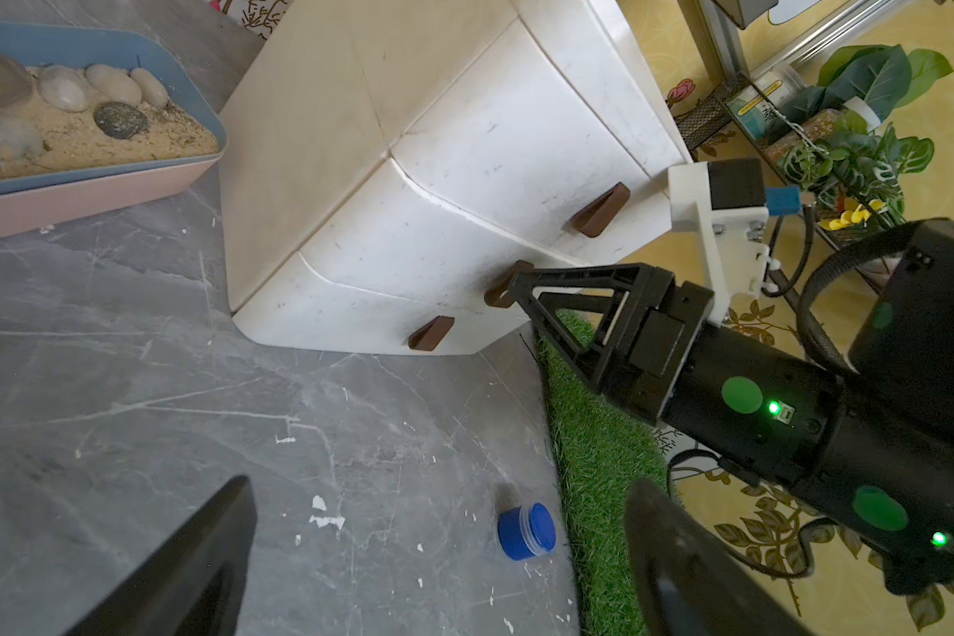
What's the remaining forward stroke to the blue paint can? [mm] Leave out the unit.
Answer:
148
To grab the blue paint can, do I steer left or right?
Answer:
right
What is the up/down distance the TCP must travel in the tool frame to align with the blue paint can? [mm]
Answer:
down 241
